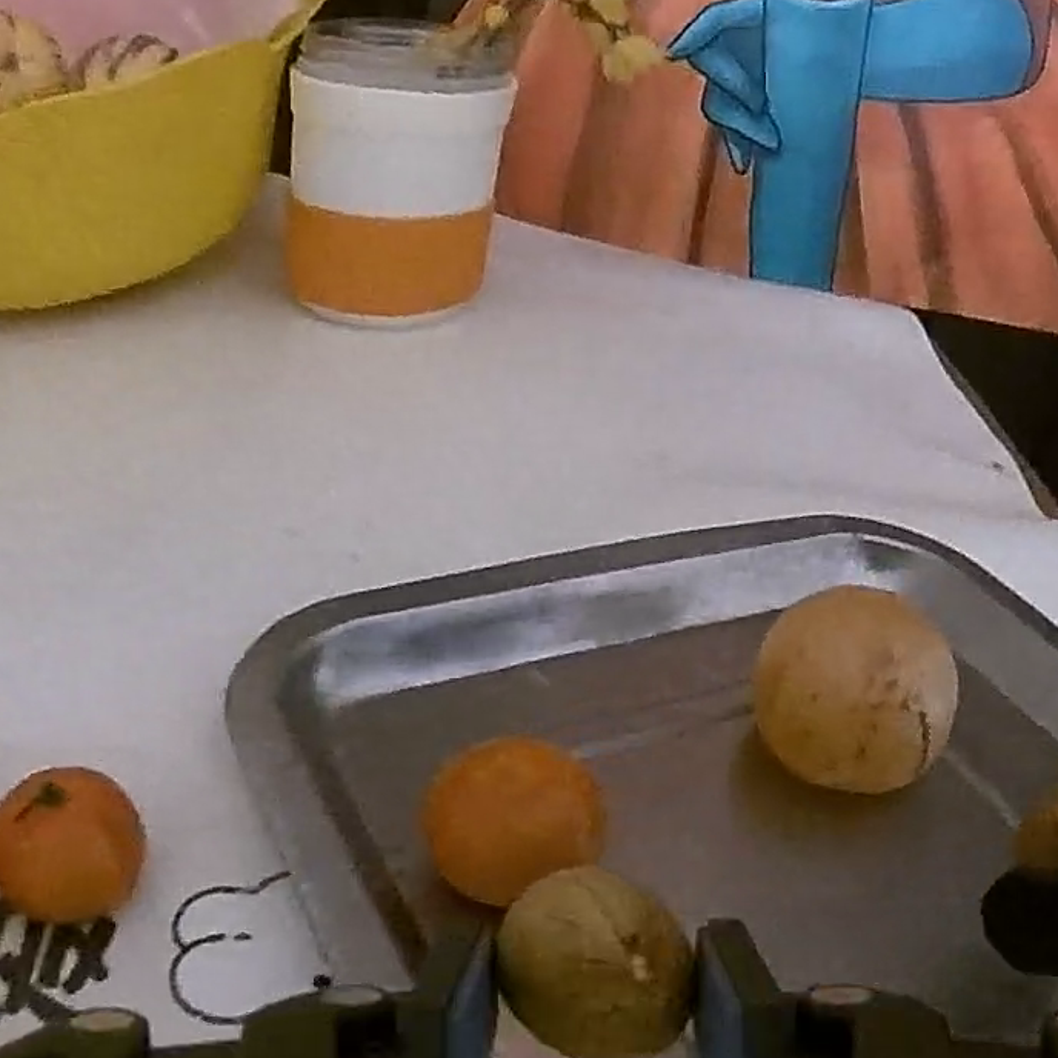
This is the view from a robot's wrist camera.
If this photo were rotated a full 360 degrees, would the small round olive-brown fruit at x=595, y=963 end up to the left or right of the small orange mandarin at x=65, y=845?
right
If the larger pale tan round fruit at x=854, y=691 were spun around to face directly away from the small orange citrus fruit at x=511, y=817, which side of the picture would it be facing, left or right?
right
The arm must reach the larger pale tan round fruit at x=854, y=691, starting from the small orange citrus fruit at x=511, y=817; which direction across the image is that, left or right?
right
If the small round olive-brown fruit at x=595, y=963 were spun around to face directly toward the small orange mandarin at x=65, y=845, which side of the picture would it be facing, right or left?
left
